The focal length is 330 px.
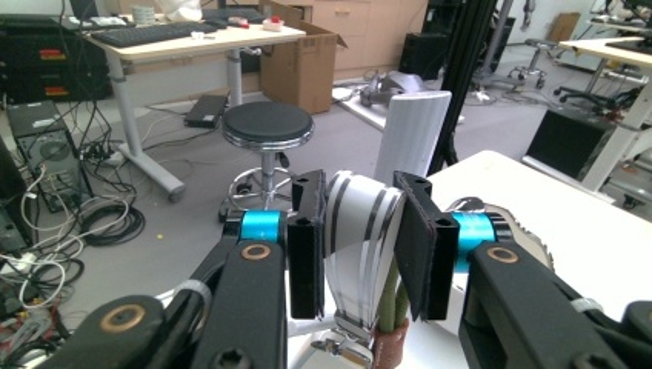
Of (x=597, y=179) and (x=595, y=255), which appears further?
(x=597, y=179)

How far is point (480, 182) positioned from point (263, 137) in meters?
0.661

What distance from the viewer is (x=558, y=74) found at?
13.118 ft

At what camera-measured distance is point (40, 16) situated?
2.045 m

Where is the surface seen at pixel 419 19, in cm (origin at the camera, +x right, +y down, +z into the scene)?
(91.5, -163.1, 327.7)

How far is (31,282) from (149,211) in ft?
1.422

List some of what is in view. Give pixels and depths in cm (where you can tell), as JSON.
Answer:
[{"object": "brown-banded green stem", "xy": [391, 323], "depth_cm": 16.6}, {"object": "metal clip", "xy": [346, 342]}]

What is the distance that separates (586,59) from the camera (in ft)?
14.045

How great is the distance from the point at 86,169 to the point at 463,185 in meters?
1.636

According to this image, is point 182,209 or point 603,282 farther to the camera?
point 182,209

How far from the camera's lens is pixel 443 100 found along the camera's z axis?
0.112 m

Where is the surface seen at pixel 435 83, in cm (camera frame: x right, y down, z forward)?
(102.9, -94.5, 312.5)

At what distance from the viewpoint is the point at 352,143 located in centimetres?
203.1

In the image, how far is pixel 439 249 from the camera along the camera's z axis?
0.244ft

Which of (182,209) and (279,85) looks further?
(279,85)

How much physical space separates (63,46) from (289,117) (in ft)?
6.035

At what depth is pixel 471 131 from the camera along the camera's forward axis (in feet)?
7.814

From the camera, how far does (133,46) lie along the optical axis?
3.498ft
